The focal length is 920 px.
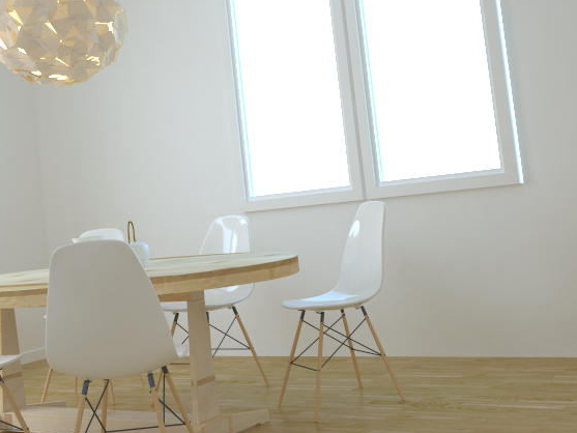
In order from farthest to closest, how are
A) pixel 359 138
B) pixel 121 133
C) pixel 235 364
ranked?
pixel 121 133 > pixel 235 364 > pixel 359 138

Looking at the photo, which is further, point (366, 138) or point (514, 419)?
point (366, 138)

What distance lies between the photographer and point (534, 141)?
4.72 meters

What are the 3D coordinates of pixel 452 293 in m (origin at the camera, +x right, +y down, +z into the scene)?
(0.90, 0.42, 5.08)

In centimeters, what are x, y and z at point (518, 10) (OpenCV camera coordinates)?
(121, -108, 470)

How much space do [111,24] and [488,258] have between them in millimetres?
2313

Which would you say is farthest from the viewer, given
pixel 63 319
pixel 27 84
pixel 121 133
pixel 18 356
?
pixel 27 84

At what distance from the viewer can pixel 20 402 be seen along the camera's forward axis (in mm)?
4700

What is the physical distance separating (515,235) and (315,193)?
1266 mm

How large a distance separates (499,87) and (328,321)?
1764 millimetres

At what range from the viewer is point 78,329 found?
3096mm

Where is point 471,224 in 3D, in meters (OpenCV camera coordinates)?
(0.99, 0.04, 4.97)

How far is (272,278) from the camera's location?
11.8ft

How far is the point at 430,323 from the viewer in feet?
17.0

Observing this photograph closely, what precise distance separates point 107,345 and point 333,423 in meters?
1.28

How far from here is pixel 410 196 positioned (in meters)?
5.18

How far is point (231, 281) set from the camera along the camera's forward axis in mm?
3531

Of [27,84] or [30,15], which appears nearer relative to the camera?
[30,15]

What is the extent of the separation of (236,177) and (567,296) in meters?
2.19

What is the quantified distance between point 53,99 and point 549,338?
4020 mm

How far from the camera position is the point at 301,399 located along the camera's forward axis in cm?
454

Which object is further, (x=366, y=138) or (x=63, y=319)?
(x=366, y=138)

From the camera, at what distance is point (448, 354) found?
513cm
